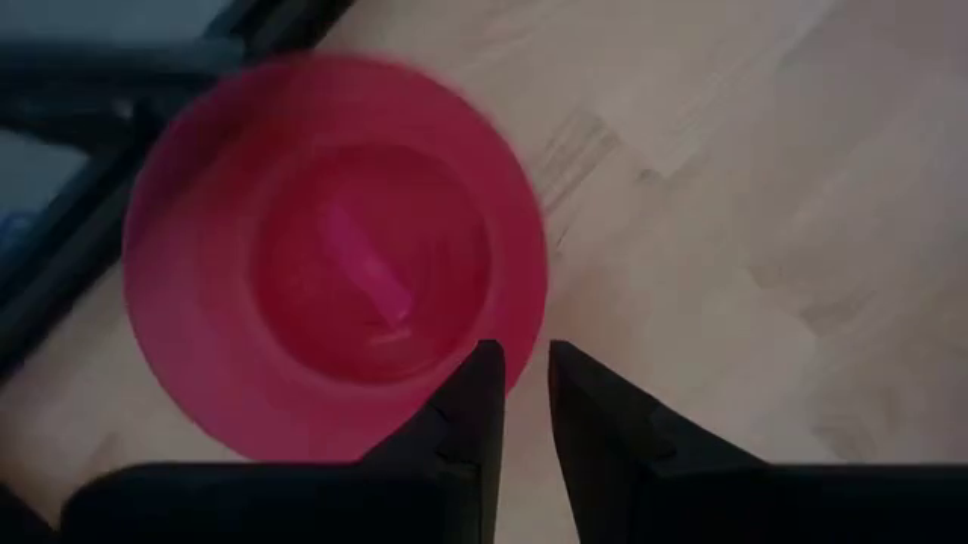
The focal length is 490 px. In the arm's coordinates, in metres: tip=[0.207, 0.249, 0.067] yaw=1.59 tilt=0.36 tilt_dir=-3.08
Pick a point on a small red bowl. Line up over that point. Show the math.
Small red bowl: at (335, 234)
Spot straight below the gripper: (518, 330)
Error right in the picture ≈ -0.067 m
Error up in the picture ≈ 0.035 m
Picture right, in the arm's axes = (cos(yaw), sin(yaw)) = (cos(1.59), sin(1.59)) = (-0.019, 1.000)
Picture up, in the arm's axes = (-sin(yaw), cos(yaw)) = (-1.000, -0.019)
Move = error right × picture right + error up × picture up = -0.067 × (-0.019, 1.000) + 0.035 × (-1.000, -0.019) = (-0.034, -0.068) m
Target = tip + move = (0.207, 0.249) + (-0.034, -0.068) = (0.173, 0.181) m
Distance to move = √((-0.034)² + (-0.068)²) = 0.076 m
Lined up to begin with (within 0.02 m)? 0.076 ≥ 0.02, so no
